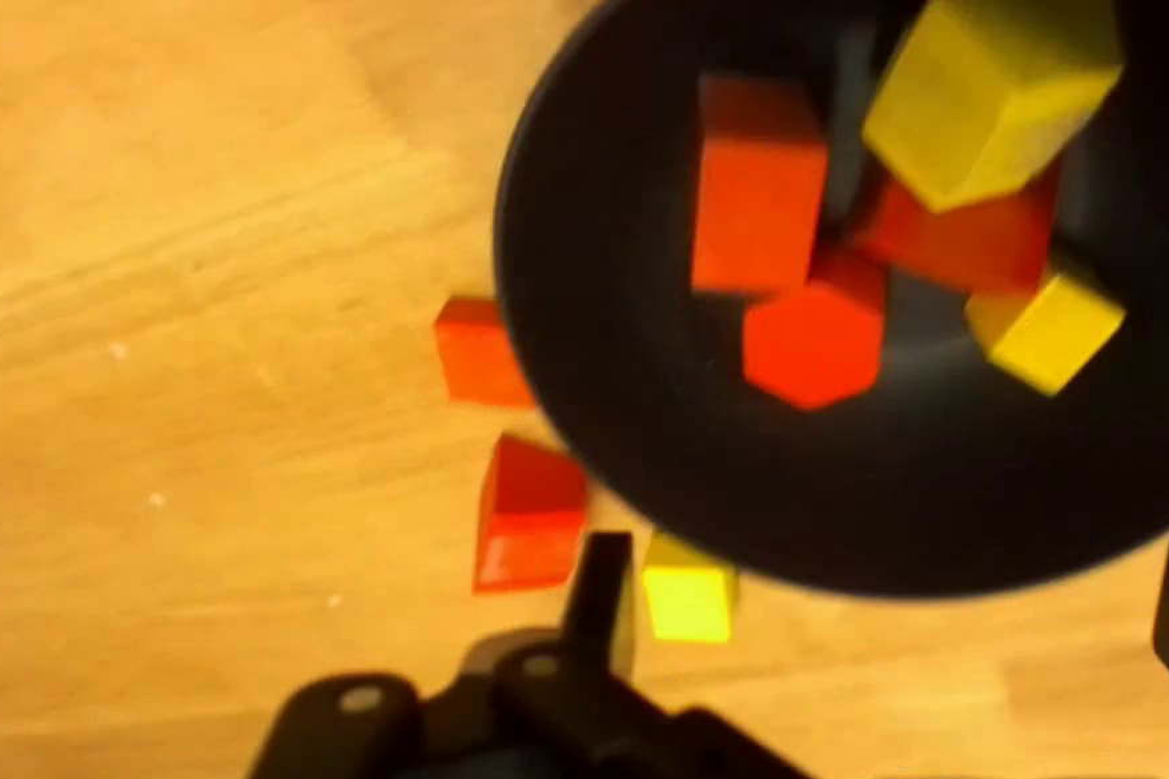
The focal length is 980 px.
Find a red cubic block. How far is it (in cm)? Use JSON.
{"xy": [764, 148], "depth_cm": 20.7}
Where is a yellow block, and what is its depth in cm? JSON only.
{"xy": [1008, 64], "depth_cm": 18.2}
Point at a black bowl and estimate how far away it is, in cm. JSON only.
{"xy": [955, 484], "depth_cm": 27.1}
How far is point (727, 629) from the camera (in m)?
0.352
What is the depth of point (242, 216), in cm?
28.5
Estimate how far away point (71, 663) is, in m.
0.468
